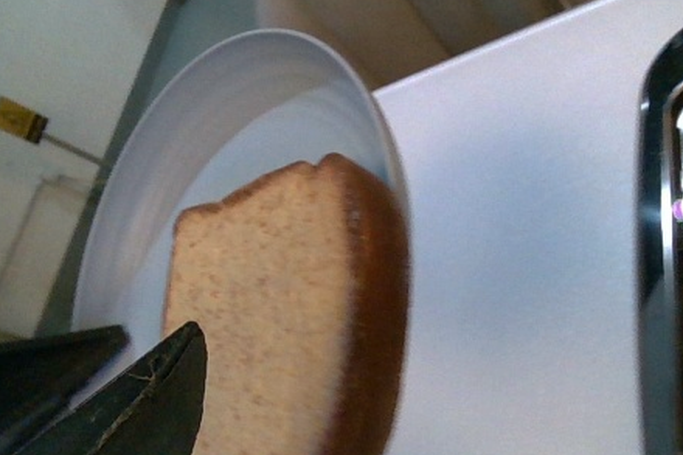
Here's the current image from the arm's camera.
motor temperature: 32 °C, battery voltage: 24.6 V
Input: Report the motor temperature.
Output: 32 °C
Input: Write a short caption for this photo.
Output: Bread slice in a pale bowl
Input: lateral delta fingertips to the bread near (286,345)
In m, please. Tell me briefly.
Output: Something like 0.044 m to the left.
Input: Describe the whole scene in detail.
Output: A thick slice of bread with a brown crust sits in a pale, round dish on a white surface. Two dark gripper fingers reach in from the lower left, and a shiny black object is partly visible at the right edge. The background holds beige and grey shapes, with a small yellow item at the far left.
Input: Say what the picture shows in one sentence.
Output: A dark gripper is close to a thick slice of brown-crusted bread lying in a light-coloured round dish on a white surface.
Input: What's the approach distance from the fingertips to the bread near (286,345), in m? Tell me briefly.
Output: 0.063 m from the fingertips.
